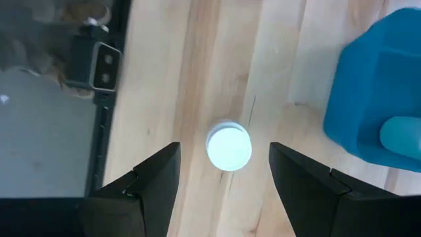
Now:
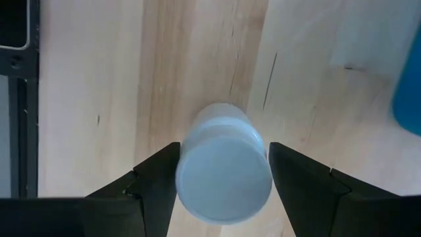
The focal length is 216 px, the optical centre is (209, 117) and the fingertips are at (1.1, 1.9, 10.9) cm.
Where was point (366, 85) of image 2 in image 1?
[307, 114]
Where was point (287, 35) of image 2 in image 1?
[262, 85]
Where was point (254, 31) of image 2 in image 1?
[243, 83]
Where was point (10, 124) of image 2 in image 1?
[93, 134]
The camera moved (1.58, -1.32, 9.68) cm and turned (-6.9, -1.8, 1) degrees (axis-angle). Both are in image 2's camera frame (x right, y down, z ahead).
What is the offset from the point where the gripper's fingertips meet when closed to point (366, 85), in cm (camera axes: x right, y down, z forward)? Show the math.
In image 1: (307, 114)
Lens distortion: small
With the camera's turn undone = (307, 114) rotated by (6.9, 1.8, -1) degrees = (316, 86)
Parallax in x = 316 − 366 = -50 px
Pixels from centre = 316 − 209 = 107 px
Depth = (focal length × move right − pixels from centre × move ahead) / parallax = (216 × 1.58 − 107 × 9.68) / (-50) = (341.28 − 1035.76) / (-50) = -694.48 / (-50) = 13.9 cm
Right of the camera = (x − centre x) × depth / focal length = (366 − 209) × 13.9 / 216 = 10.1 cm
Down from the camera = (y − centre y) × depth / focal length = (85 − 117) × 13.9 / 216 = -2.1 cm
Offset = (right, down, depth) − fingertips = (10.1, -2.1, 13.9) − (1.1, 1.9, 10.9) = (9.0, -4.0, 3.0) cm
Between the fingers? no
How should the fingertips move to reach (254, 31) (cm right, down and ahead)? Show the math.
In image 1: (243, 83)
Lens distortion: small
With the camera's turn undone = (243, 83) rotated by (6.9, 1.8, -1) degrees = (250, 55)
Parallax in y = 55 − 31 = 24 px
Pixels from centre = 55 − 117 = -62 px
Depth = (focal length × move down − pixels from centre × move ahead) / parallax = (216 × (-1.32) − (-62) × 9.68) / 24 = (-285.12 − (-600.16)) / 24 = 315.04 / 24 = 13.1 cm
Right of the camera = (x − centre x) × depth / focal length = (254 − 209) × 13.1 / 216 = 2.7 cm
Down from the camera = (y − centre y) × depth / focal length = (31 − 117) × 13.1 / 216 = -5.2 cm
Offset = (right, down, depth) − fingertips = (2.7, -5.2, 13.1) − (1.1, 1.9, 10.9) = (1.6, -7.1, 2.2) cm
Between the fingers? no
